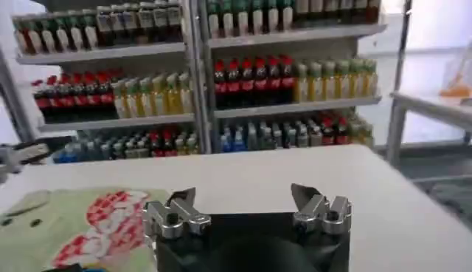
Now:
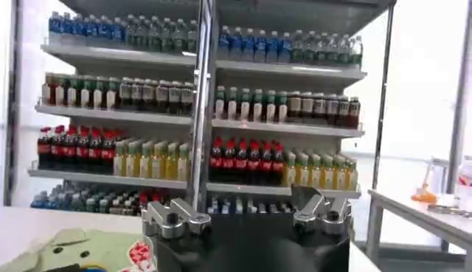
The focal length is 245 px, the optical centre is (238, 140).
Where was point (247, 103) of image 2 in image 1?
[244, 13]
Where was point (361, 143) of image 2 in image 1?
[381, 40]
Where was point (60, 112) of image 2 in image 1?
[44, 61]
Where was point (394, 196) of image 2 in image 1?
[419, 97]
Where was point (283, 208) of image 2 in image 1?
[298, 125]
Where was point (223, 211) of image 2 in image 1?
[237, 137]
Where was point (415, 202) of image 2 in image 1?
[445, 99]
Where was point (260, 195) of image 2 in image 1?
[272, 115]
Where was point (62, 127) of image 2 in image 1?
[54, 77]
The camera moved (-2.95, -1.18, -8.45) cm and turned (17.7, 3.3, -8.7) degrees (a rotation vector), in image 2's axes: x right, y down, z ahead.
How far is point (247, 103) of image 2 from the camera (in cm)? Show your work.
Match in image 1: (244, 13)
Lens distortion: small
With the camera's turn undone = (244, 13) rotated by (-17.7, -3.3, 8.7) degrees = (242, 99)
Disparity in x = 242 − 247 = -5 px, too small to triangulate
Estimated depth ≈ 142.3 cm
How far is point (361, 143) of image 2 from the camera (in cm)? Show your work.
Match in image 1: (381, 40)
Lens distortion: small
With the camera's turn undone = (381, 40) rotated by (-17.7, -3.3, 8.7) degrees = (362, 141)
Disparity in y = 141 − 143 = -2 px, too small to triangulate
Estimated depth ≈ 190.5 cm
